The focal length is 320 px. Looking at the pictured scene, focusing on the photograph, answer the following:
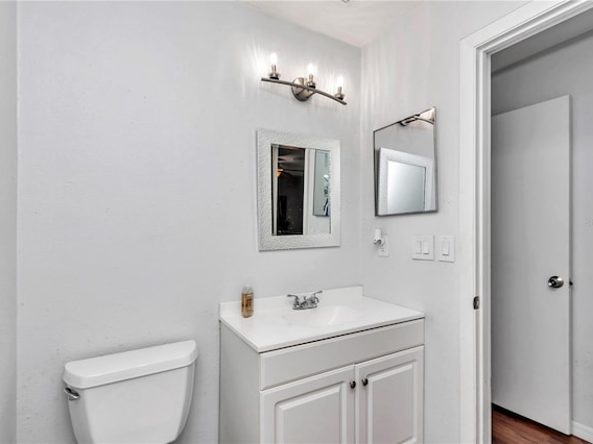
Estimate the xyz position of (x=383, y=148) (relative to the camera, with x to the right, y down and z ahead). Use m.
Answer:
(0.51, -0.43, 1.88)

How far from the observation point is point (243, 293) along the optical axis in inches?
62.3

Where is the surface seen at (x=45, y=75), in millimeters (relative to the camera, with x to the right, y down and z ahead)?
(-987, -576, 1238)

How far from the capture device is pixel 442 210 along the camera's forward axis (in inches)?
62.2

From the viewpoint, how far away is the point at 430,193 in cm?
162

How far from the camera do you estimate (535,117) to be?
2.07 meters

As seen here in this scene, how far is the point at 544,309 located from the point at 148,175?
2387 millimetres

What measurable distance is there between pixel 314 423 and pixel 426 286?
2.74 feet

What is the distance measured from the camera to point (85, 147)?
1306mm

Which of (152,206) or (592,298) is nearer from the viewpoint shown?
(152,206)

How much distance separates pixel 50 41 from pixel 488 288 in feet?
6.95

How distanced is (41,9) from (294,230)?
56.6 inches

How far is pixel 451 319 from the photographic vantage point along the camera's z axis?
4.99ft

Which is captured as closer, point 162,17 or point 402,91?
point 162,17

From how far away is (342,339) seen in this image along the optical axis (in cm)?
137

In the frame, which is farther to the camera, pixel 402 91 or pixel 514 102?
pixel 514 102

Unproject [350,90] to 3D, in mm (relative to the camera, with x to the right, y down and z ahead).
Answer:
(336, -828, 2022)

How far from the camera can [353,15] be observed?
5.78ft

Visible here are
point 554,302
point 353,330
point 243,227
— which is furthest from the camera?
point 554,302

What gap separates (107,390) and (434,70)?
2.00 metres

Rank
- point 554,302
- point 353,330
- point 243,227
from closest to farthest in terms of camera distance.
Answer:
point 353,330 → point 243,227 → point 554,302

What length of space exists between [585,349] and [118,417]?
2440mm

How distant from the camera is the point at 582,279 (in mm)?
1915
